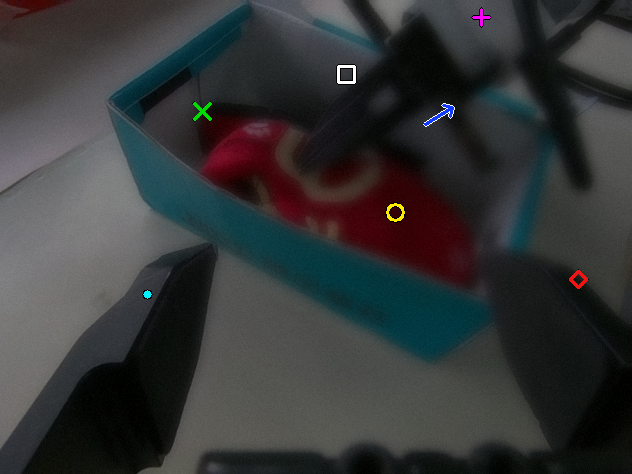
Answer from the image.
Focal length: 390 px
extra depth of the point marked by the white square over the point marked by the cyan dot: 7.4 inches
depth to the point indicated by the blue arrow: 6.7 inches
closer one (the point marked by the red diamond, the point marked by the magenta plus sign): the point marked by the red diamond
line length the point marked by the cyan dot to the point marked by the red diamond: 3.2 inches
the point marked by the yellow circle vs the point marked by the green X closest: the point marked by the yellow circle
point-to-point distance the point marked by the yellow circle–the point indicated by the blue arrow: 2.6 inches
